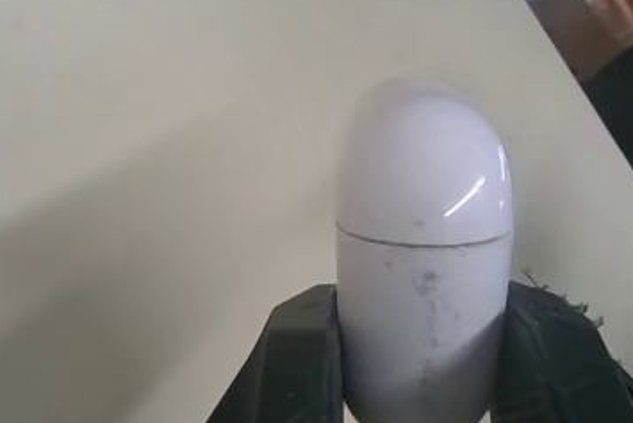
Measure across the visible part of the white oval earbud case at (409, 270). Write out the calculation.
Real span ≈ 2.0 cm
Opposite edges: (337, 270), (510, 270)
Apparent span = 510 - 337 = 173 px
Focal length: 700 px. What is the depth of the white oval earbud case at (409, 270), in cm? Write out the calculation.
Depth = focal length · real span / apparent span = 700 · 2.0 / 173 = 8.1 cm
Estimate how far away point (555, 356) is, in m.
0.071
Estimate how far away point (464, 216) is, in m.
0.075
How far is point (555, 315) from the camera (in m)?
0.080
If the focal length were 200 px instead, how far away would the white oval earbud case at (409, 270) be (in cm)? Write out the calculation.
Depth = focal length · real span / apparent span = 200 · 2.0 / 173 = 2.3 cm
